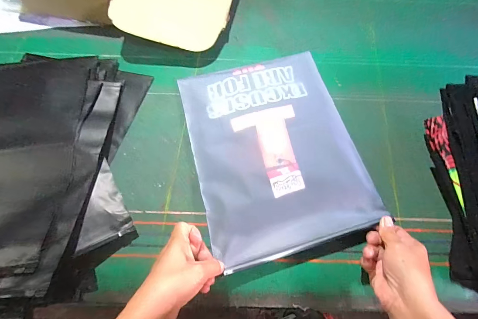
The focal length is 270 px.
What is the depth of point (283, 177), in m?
0.42
